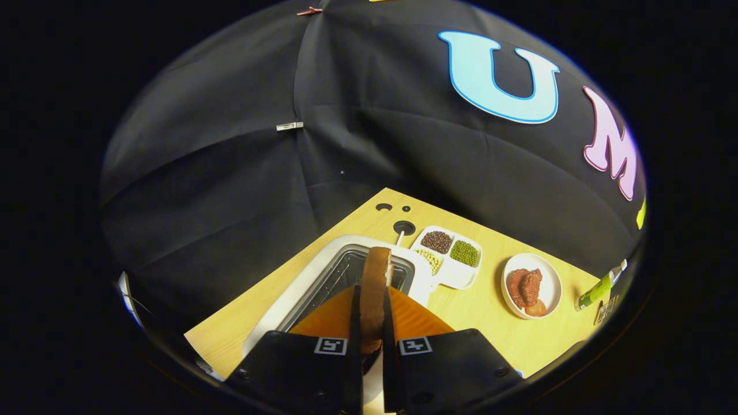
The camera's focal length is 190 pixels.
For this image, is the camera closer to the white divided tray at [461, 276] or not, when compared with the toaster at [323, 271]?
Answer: No
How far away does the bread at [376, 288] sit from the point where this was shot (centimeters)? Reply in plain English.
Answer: The camera sees the bread at [376, 288] at a depth of 11.3 centimeters.
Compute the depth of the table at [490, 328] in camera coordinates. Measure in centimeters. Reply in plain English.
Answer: The table at [490, 328] lies at roughly 23.4 centimeters from the camera.
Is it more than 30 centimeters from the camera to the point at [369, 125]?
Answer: Yes
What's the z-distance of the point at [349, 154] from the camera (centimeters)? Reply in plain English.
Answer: The distance from the camera to the point at [349, 154] is 66.0 centimeters.
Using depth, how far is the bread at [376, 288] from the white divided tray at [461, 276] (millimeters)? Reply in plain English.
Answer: In the real scene, the bread at [376, 288] and the white divided tray at [461, 276] are separated by 288 millimeters, point to point.
